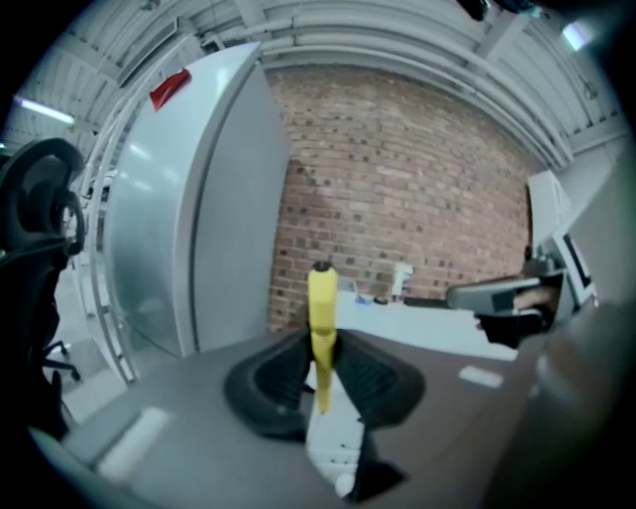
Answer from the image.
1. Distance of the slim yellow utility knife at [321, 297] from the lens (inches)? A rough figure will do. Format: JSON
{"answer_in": 3}
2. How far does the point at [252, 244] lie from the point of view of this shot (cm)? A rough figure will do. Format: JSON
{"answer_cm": 51}
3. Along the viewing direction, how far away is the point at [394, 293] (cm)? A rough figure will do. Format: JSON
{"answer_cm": 62}
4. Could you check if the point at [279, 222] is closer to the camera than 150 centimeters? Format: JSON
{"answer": true}
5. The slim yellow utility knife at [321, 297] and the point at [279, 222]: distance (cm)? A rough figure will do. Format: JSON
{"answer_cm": 77}
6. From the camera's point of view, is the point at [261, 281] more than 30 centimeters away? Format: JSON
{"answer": true}
